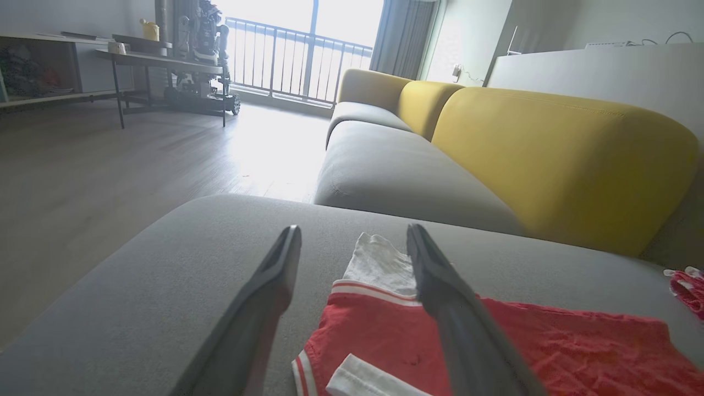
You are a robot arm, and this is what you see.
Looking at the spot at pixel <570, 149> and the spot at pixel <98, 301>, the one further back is the spot at pixel <570, 149>.
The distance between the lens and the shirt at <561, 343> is 27.5 cm.
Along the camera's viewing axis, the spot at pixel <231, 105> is 253.9 cm out.
